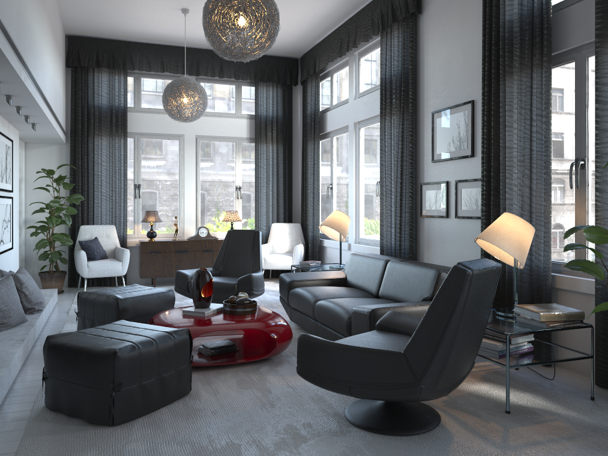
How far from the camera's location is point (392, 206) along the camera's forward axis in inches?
214

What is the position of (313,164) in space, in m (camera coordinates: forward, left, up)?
(7.41, -0.13, 0.89)

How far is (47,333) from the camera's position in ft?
14.7

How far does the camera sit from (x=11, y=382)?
315 cm

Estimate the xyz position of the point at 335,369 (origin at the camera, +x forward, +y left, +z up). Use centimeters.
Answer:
(242, -14, -64)

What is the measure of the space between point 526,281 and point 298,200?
4.85 metres

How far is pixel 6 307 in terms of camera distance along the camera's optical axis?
397 centimetres

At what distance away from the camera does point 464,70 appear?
14.5 ft

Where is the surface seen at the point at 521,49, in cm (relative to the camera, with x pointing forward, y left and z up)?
(364, -151, 124)

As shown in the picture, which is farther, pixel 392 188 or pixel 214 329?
pixel 392 188

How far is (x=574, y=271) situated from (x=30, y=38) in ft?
13.4

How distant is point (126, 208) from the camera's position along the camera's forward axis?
7150mm

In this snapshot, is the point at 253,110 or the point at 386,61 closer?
the point at 386,61

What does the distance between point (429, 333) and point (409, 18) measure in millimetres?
3764

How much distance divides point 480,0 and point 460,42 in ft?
1.20

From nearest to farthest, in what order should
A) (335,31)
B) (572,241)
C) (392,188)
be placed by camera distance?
(572,241) → (392,188) → (335,31)

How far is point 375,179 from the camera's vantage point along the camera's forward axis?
239 inches

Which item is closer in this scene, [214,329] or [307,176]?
[214,329]

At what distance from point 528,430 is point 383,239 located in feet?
10.4

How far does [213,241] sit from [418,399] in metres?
5.19

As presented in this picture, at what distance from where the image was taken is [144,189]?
7.37m

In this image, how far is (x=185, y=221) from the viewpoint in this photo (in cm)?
756

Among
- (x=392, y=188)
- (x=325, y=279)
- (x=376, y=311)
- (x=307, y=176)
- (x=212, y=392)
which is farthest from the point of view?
(x=307, y=176)
